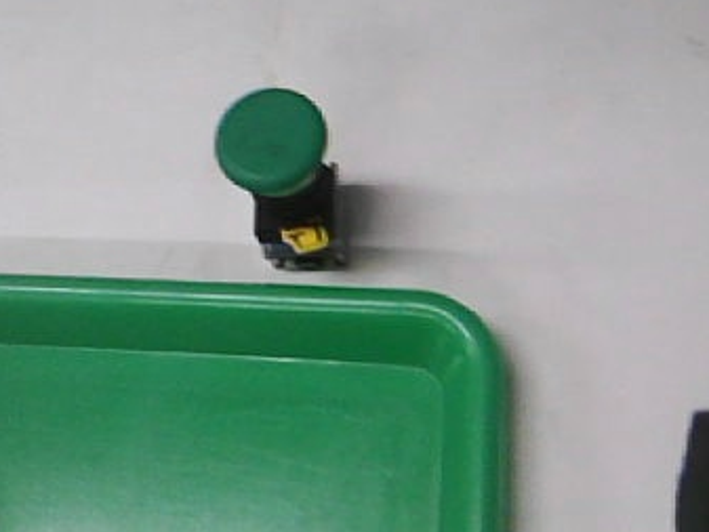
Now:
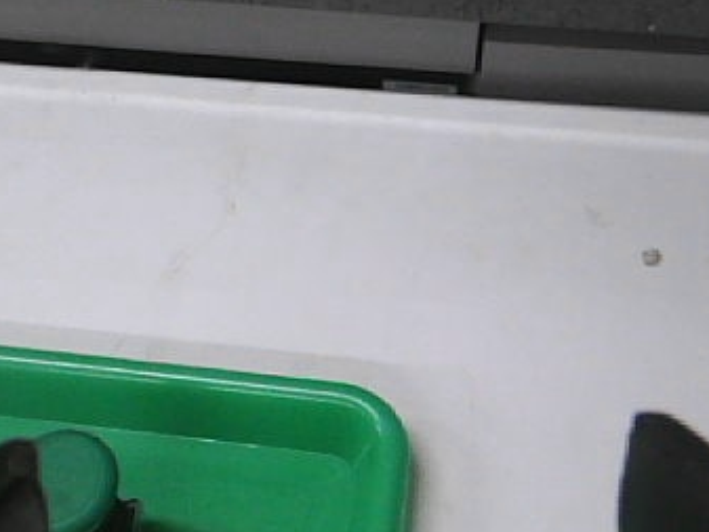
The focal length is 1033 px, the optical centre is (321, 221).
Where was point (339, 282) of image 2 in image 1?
[403, 159]
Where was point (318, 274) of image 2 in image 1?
[378, 151]
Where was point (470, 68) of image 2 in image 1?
out of view
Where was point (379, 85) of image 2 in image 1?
out of view
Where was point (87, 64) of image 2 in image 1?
out of view
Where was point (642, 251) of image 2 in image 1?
out of view
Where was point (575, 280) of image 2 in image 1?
[676, 128]
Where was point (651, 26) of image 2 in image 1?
out of view
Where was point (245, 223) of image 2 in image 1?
hidden
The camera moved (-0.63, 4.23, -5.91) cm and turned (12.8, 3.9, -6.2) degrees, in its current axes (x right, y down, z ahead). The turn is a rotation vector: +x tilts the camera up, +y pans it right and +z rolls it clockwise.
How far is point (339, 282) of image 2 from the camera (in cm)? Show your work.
Match in image 1: (403, 159)
Lens distortion: small
Corrected for the turn = (403, 159) rotated by (-12.8, -3.9, 6.2) degrees = (327, 396)
Disparity in y = 396 - 282 = 114 px
Pixels from centre = 396 - 221 = 175 px
Depth = (focal length * move down - pixels from centre * move ahead) / disparity = (1033 * 4.23 - 175 * (-5.91)) / 114 = (4369.59 - (-1034.25)) / 114 = 5403.84 / 114 = 47.4 cm
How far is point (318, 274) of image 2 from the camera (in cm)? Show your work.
Match in image 1: (378, 151)
Lens distortion: small
Corrected for the turn = (378, 151) rotated by (-12.8, -3.9, 6.2) degrees = (302, 386)
Disparity in y = 386 - 274 = 112 px
Pixels from centre = 386 - 221 = 165 px
Depth = (focal length * move down - pixels from centre * move ahead) / disparity = (1033 * 4.23 - 165 * (-5.91)) / 112 = (4369.59 - (-975.15)) / 112 = 5344.74 / 112 = 47.7 cm
